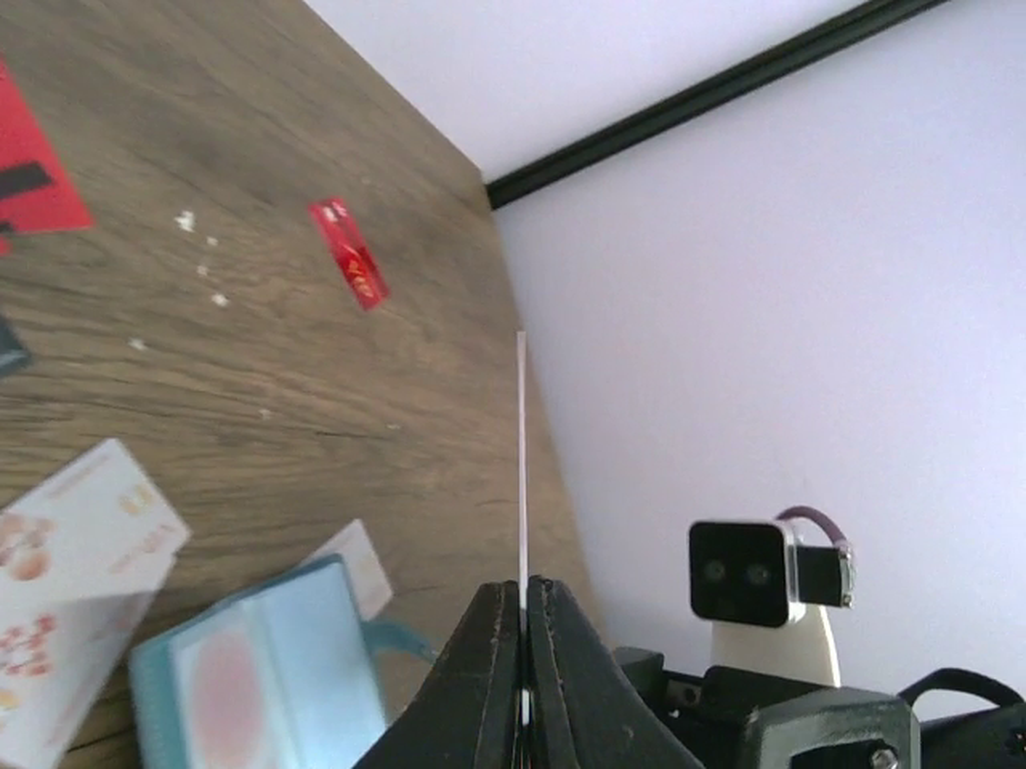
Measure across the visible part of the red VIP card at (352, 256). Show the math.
Real span ~ 8.5 cm
Edges: (325, 201), (376, 304)
Span in pixels = sqrt((376 - 325)**2 + (304 - 201)**2) = 115 px
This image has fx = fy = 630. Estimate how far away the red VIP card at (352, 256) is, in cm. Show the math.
Depth = focal length * real span / span in pixels = 630 * 8.5 / 115 = 46.6 cm
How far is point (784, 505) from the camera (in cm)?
70.5
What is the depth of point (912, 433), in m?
0.67
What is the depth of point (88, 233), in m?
0.28
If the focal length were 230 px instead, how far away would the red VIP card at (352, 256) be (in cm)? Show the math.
Depth = focal length * real span / span in pixels = 230 * 8.5 / 115 = 17.0 cm
